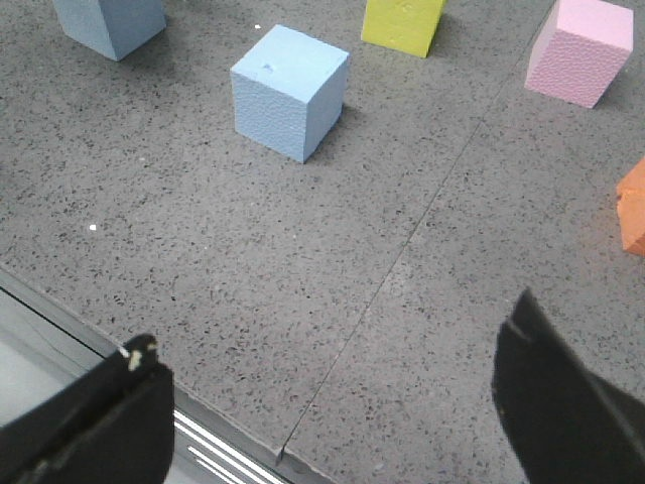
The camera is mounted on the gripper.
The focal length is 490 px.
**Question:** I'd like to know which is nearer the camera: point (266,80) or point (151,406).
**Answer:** point (151,406)

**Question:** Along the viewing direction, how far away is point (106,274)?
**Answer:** 304 millimeters

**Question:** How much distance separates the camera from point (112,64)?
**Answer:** 411 millimeters

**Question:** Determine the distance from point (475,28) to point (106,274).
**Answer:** 398 millimeters

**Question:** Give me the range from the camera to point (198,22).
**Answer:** 450 millimeters

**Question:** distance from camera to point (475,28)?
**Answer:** 481 millimeters

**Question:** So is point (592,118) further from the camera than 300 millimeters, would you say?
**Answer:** yes

